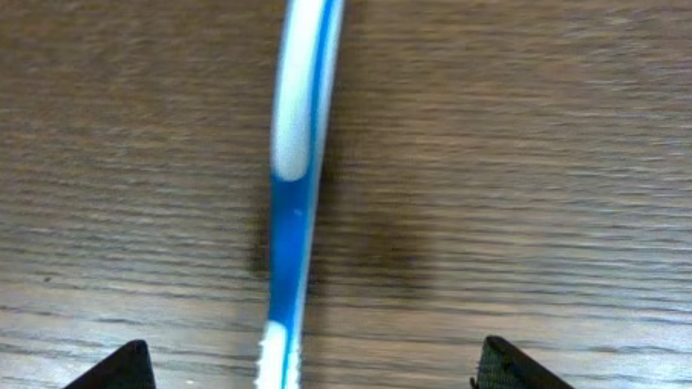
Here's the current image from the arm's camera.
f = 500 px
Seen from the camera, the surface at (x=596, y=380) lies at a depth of 11.4 cm.
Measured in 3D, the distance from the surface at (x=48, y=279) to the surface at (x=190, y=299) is 3.8 cm.
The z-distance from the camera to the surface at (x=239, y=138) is 11.0 cm.
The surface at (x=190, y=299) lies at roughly 11.8 cm from the camera.
